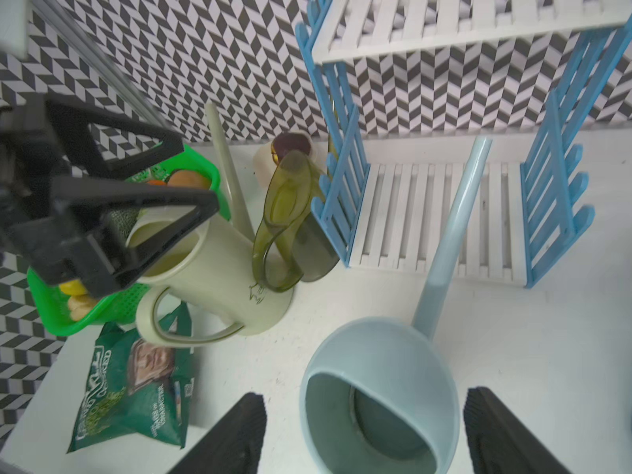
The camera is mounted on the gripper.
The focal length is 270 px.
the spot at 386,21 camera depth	25.8 cm
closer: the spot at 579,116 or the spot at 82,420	the spot at 579,116
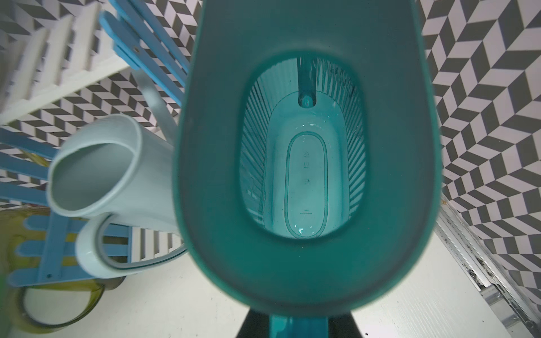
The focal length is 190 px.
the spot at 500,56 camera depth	19.4 cm
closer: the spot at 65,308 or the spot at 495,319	the spot at 495,319
